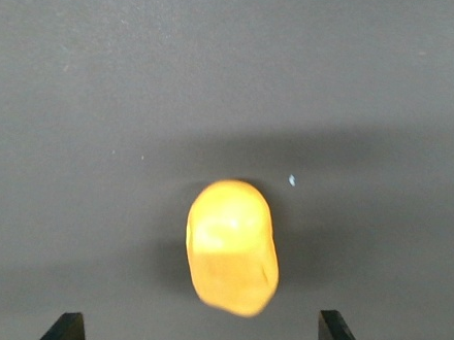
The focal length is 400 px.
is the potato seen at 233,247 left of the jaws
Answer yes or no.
No
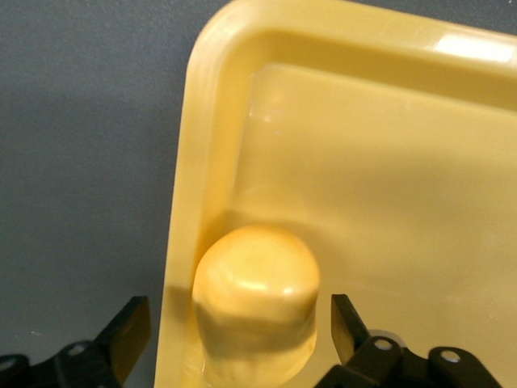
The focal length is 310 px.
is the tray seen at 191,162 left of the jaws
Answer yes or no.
Yes
